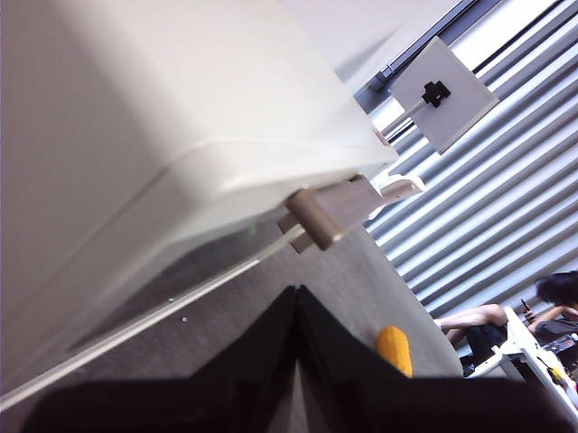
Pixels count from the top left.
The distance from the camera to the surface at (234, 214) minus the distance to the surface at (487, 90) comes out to -1.04 metres.
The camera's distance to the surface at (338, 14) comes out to 0.93 metres.
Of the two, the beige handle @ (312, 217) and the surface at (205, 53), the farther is the beige handle @ (312, 217).
